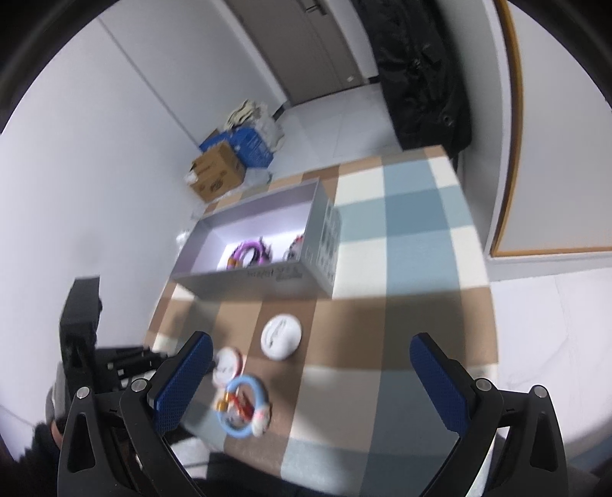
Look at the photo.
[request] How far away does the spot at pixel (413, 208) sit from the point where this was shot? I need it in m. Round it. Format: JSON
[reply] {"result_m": 0.23}
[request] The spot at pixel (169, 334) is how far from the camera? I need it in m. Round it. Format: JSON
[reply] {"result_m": 0.28}
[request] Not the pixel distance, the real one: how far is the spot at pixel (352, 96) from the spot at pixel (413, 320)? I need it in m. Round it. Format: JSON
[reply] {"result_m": 2.26}
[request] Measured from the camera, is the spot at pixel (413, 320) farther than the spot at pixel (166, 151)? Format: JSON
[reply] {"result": false}
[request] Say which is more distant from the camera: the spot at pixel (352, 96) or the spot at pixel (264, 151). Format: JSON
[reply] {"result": "spot at pixel (352, 96)"}
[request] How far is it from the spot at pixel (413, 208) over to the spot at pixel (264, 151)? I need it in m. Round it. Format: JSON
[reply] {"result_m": 1.41}
